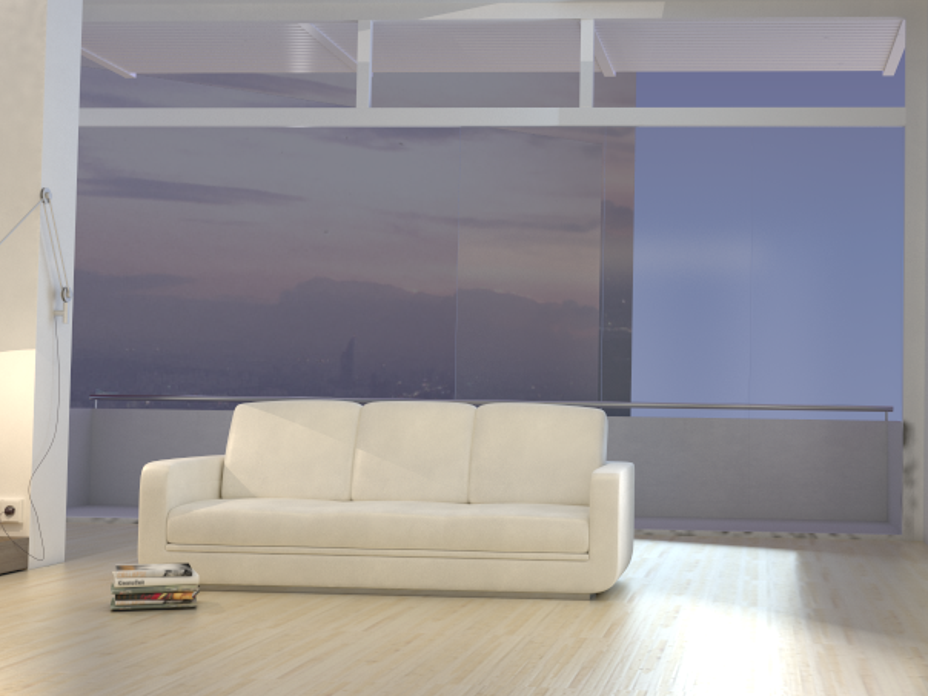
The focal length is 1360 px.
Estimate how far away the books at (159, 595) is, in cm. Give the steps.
Endpoints: (112, 596), (196, 596)
True size ≈ 34.9 cm
Size in the image = 196 − 112 = 84 px
Distance from the camera = focal length × true size / size in the image = 1360 × 34.9 / 84 = 565.0 cm
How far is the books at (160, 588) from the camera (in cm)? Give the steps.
Endpoints: (112, 588), (198, 586)
True size ≈ 35.2 cm
Size in the image = √((198 − 112)² + (588 − 586)²) = 86 px
Distance from the camera = focal length × true size / size in the image = 1360 × 35.2 / 86 = 556.7 cm
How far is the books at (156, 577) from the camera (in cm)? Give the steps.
Endpoints: (113, 575), (199, 575)
True size ≈ 35.3 cm
Size in the image = 199 − 113 = 86 px
Distance from the camera = focal length × true size / size in the image = 1360 × 35.3 / 86 = 558.2 cm
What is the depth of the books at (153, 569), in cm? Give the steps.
Endpoints: (113, 571), (193, 570)
True size ≈ 32.9 cm
Size in the image = √((193 − 113)² + (571 − 570)²) = 80 px
Distance from the camera = focal length × true size / size in the image = 1360 × 32.9 / 80 = 559.3 cm
